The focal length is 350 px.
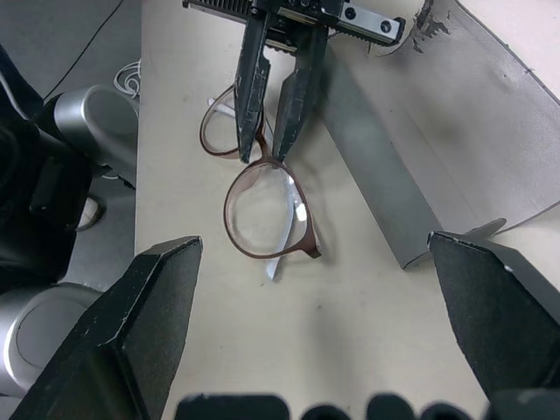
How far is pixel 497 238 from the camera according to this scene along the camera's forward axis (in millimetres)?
174

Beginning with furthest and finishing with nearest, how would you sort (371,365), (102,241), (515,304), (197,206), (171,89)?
(102,241) > (171,89) > (197,206) > (371,365) > (515,304)

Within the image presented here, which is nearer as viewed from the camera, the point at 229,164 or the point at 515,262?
the point at 515,262

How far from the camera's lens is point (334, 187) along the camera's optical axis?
193 mm

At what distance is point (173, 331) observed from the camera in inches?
3.13

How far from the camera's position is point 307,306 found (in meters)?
0.165

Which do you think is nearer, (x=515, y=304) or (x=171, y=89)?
(x=515, y=304)

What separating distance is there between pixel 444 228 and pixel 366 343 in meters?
0.071

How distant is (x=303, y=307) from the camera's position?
0.165 metres

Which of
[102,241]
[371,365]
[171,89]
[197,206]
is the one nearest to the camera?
[371,365]

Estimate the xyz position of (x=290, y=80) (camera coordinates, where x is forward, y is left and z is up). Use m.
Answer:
(0.187, -0.009, 0.071)

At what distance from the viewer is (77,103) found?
0.284 metres

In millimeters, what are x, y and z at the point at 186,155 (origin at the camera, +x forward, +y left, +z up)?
(209, 54, 34)

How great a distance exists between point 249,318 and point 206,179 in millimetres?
83

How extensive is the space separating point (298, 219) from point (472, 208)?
0.094 m

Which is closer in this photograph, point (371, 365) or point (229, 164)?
point (371, 365)

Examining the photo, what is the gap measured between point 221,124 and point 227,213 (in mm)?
63

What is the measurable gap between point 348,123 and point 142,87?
151mm

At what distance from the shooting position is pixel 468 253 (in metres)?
0.083

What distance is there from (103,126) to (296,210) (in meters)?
0.210

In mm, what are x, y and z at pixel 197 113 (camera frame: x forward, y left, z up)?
(223, 51, 63)

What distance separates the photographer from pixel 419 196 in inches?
6.11

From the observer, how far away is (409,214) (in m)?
0.159
